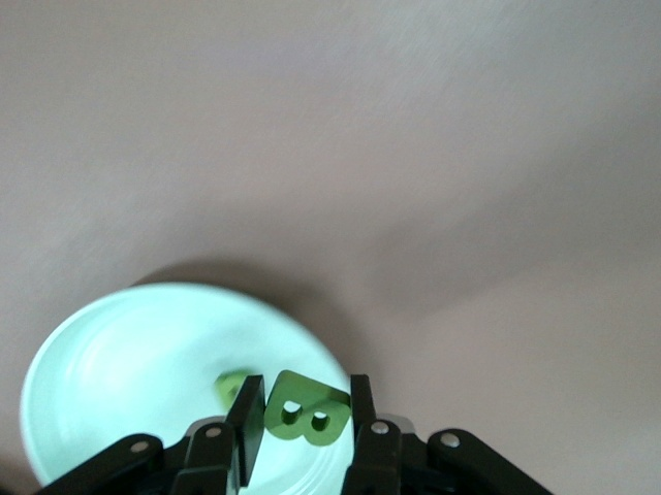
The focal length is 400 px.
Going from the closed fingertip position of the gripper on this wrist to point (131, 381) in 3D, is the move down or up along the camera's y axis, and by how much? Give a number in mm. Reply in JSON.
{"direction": "down", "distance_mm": 23}

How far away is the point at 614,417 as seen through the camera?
252 millimetres

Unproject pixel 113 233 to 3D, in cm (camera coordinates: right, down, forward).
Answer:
(-12.6, -0.9, 22.9)

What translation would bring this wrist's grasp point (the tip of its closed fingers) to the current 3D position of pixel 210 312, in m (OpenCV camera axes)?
(-0.059, -0.023, 0.064)

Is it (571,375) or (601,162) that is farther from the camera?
(571,375)

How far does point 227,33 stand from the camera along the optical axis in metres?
0.199

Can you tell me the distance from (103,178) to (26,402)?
5.43 inches

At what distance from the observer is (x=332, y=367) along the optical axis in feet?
0.700

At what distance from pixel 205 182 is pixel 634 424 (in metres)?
0.305

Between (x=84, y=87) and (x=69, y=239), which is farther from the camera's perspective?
(x=69, y=239)

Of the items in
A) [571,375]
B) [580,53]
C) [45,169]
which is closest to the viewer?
[580,53]

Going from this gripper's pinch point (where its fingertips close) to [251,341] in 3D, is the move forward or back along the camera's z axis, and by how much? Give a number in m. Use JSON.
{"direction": "forward", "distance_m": 0.071}

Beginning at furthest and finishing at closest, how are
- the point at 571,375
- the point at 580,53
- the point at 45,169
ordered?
1. the point at 571,375
2. the point at 45,169
3. the point at 580,53

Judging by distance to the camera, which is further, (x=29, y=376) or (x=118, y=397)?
(x=118, y=397)

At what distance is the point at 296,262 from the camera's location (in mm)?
230

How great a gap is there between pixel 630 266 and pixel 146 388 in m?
0.298

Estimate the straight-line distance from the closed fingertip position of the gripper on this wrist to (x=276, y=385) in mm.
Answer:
20

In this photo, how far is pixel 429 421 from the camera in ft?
0.836

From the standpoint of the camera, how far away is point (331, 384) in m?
0.224

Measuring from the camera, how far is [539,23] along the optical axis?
19.2 centimetres

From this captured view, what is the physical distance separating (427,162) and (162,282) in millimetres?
166

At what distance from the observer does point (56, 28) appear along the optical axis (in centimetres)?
20.1

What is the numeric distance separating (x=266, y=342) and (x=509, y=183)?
0.162m

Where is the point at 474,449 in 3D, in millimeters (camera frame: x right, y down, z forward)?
(37, 53, 104)

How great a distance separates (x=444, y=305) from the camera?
234 millimetres

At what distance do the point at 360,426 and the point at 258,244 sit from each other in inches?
5.19

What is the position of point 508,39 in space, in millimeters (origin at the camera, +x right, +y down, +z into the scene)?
(87, -103, 195)
